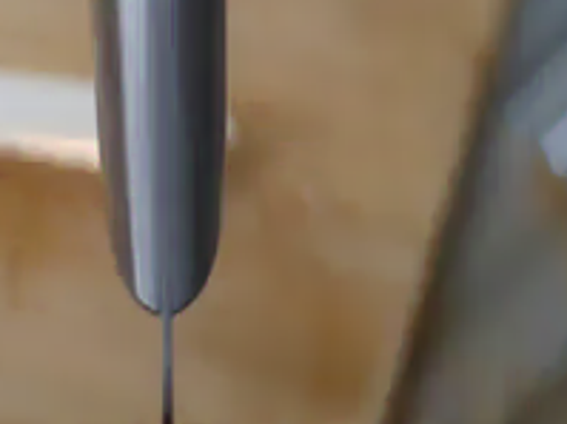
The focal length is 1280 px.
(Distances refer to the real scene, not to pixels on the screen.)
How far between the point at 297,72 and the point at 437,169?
51 mm

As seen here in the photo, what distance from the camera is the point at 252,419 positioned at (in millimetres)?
381

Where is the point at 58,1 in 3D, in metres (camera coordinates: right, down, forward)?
(-0.067, -0.063, 0.377)

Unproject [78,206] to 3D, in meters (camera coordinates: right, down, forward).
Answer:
(-0.061, -0.002, 0.378)

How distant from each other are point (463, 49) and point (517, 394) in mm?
105

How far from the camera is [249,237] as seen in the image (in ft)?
1.254

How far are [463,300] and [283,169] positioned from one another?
0.226ft

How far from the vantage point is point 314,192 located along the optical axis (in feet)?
1.260

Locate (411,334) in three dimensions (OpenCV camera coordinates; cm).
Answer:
(3.8, 3.6, 39.0)

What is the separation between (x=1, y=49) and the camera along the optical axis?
1.231ft

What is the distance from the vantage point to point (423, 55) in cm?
38.7

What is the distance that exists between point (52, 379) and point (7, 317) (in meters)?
0.023

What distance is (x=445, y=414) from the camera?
398mm

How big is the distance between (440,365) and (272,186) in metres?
0.075

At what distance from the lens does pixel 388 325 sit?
386 mm

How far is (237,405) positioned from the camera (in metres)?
0.381

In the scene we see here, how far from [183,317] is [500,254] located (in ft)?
0.328

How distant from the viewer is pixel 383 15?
38.5 cm
